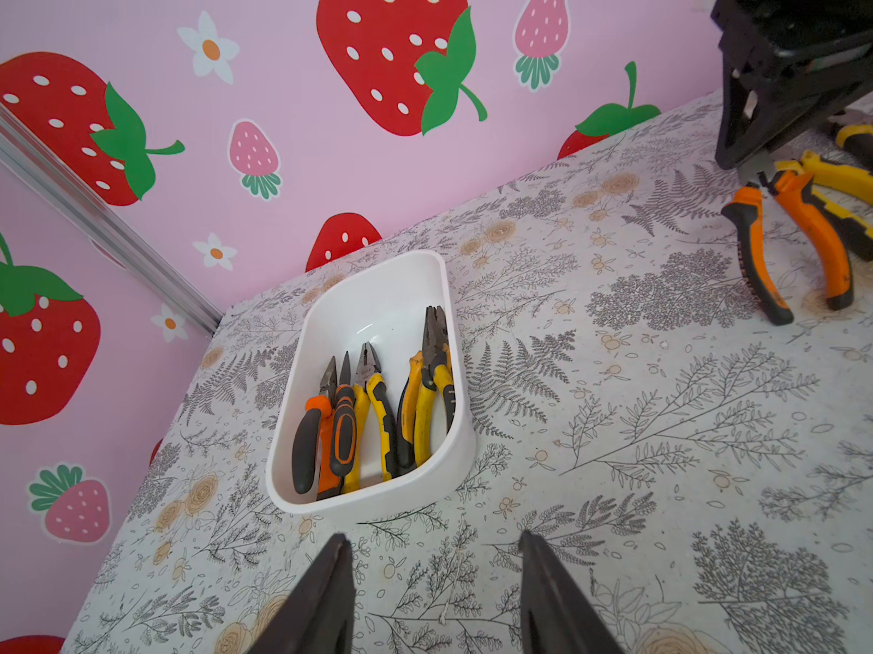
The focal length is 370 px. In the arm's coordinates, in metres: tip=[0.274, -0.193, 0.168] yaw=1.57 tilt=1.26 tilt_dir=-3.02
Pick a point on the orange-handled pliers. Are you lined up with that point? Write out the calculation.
Orange-handled pliers: at (818, 227)
Going straight down, the gripper lands at: (552, 634)
Offset right in the image ≈ 0.213 m
Offset up in the image ≈ 0.177 m
Image right, in the arm's axes = (cos(yaw), sin(yaw)) = (cos(1.57), sin(1.57)) = (0.001, 1.000)
Image up, in the arm's axes = (-sin(yaw), cos(yaw)) = (-1.000, 0.001)
Move = offset right · image right + offset up · image up = 0.213 · (0.001, 1.000) + 0.177 · (-1.000, 0.001) = (-0.177, 0.213) m
Goal = tip + move = (0.274, -0.193) + (-0.177, 0.213) = (0.097, 0.020) m
Length of the move = √((-0.177)² + 0.213²) = 0.277 m
Lined up (within 0.02 m)? 0.277 ≥ 0.02, so no
